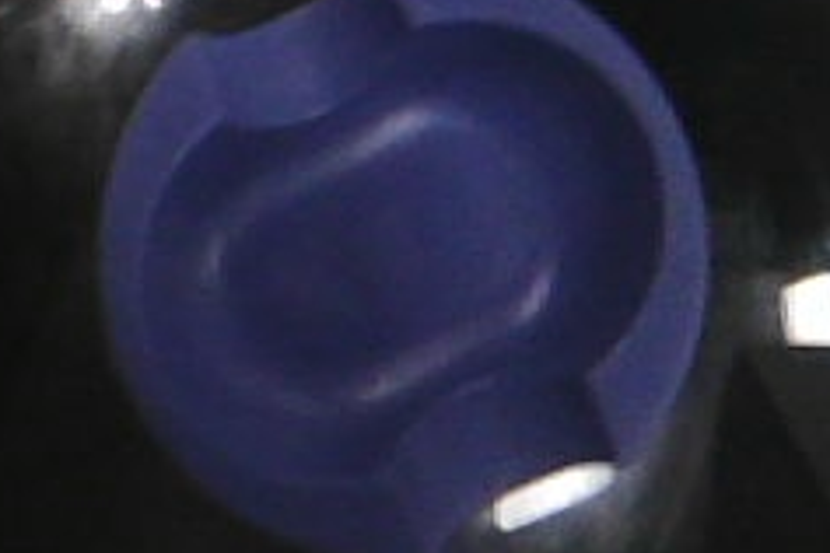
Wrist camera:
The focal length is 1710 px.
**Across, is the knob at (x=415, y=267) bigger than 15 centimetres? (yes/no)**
No.

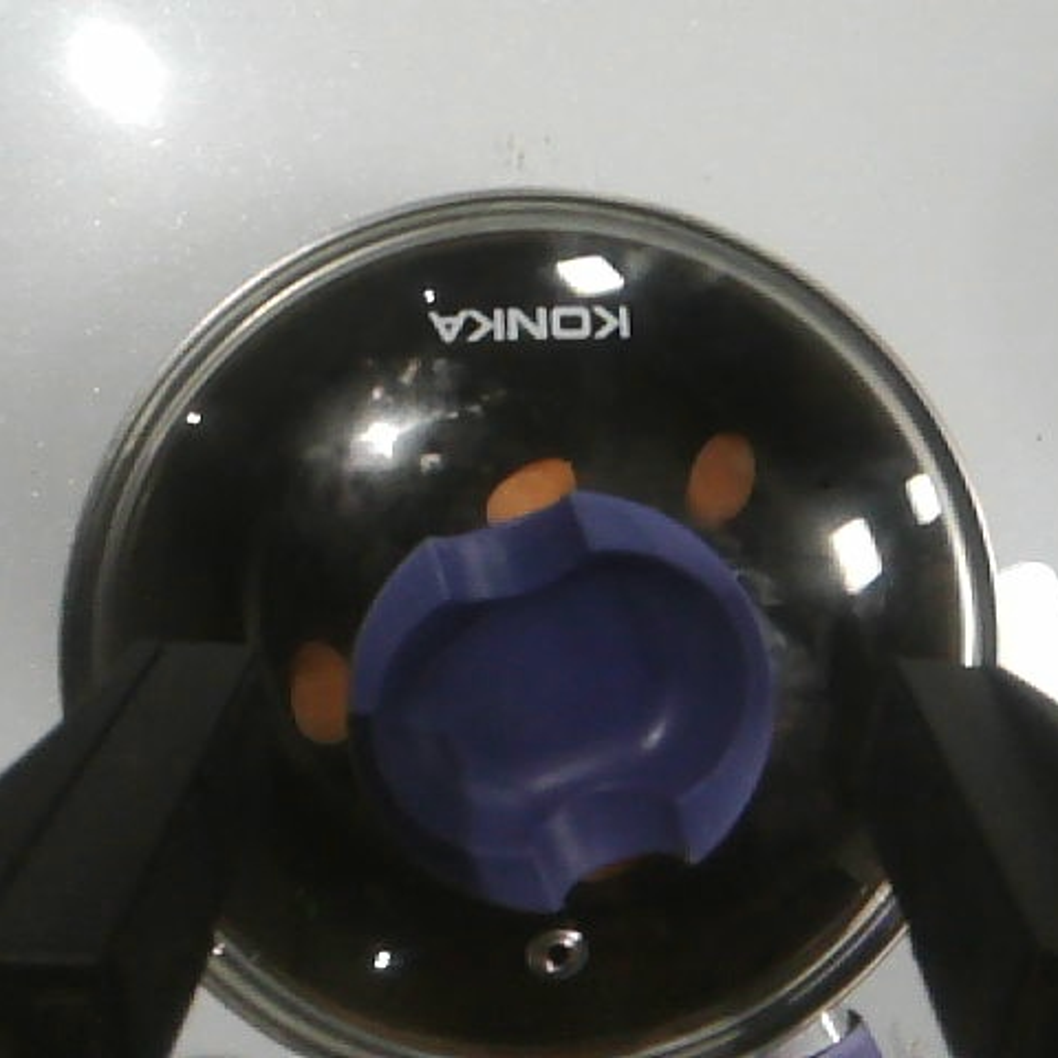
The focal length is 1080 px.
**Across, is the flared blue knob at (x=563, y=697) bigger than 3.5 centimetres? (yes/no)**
Yes.

